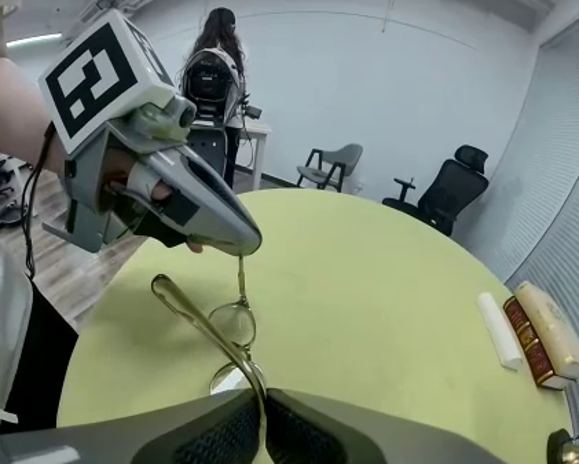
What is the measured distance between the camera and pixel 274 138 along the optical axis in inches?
103.79

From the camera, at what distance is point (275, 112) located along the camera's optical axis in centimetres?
250.3

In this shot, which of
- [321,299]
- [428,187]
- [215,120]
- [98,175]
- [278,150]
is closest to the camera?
[98,175]

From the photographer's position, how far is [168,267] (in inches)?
9.93

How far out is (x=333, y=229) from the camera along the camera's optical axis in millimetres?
452

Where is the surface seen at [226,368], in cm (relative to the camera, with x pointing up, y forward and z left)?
(-12.5, 15.8, 5.8)

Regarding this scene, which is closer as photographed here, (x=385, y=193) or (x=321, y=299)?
(x=321, y=299)

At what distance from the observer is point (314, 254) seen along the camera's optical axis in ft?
1.16

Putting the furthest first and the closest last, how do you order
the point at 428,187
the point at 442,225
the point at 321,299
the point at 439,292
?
1. the point at 428,187
2. the point at 442,225
3. the point at 439,292
4. the point at 321,299

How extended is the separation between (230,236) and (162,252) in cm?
19.6

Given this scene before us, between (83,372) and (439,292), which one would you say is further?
(439,292)

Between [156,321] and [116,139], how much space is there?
179mm

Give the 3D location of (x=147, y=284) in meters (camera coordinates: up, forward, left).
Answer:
(-0.059, 0.219, 0.178)

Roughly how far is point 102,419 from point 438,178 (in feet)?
7.87

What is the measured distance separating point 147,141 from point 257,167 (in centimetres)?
169.7

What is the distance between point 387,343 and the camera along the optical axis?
0.23 meters

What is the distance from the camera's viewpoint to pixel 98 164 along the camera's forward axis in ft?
0.29

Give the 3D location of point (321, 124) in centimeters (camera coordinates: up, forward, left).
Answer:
(121.2, 232.3, -36.4)

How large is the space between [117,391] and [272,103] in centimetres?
292.6

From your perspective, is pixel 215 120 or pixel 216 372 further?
pixel 215 120

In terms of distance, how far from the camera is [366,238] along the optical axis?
45.3 cm

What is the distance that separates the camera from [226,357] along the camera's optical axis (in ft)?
0.55

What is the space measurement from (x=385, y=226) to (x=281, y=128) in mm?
2389
